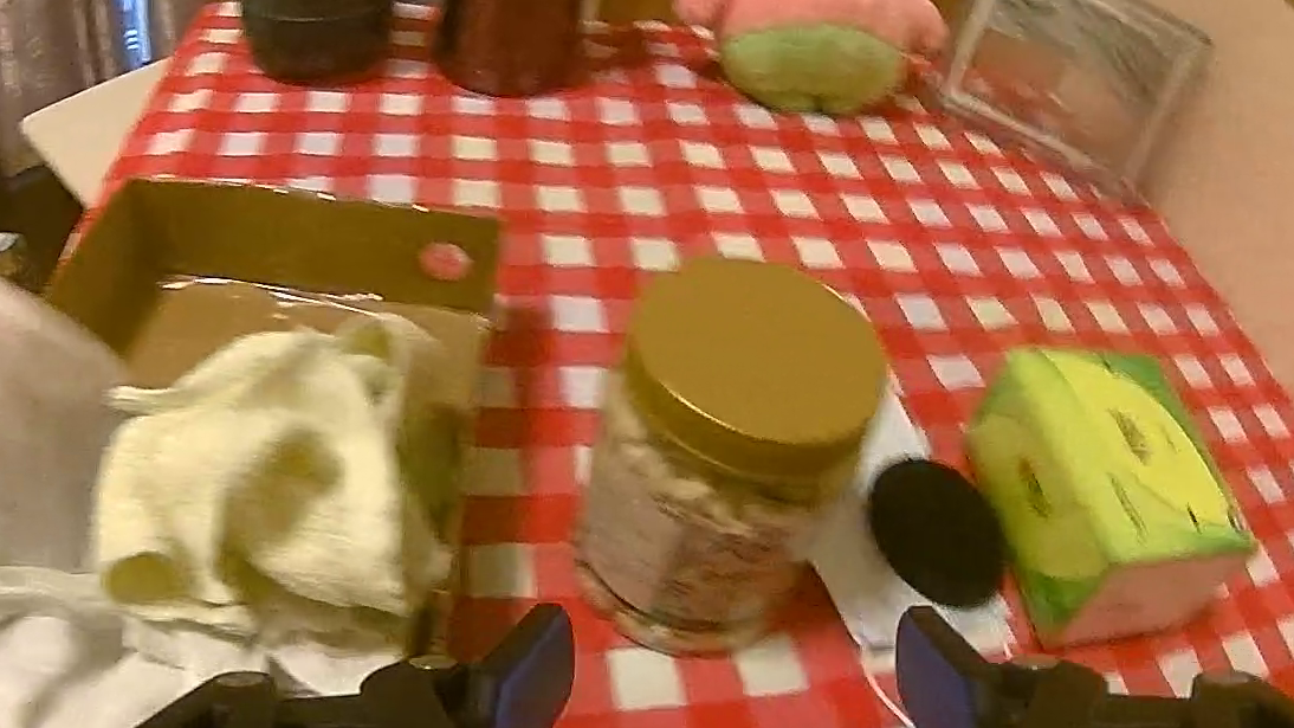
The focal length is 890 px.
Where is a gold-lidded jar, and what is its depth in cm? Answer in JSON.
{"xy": [745, 393], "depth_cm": 28.1}
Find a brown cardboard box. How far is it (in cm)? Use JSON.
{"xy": [180, 270], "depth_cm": 40.9}
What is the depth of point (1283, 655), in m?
0.43
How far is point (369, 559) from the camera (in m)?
0.26
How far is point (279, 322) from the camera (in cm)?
41.3
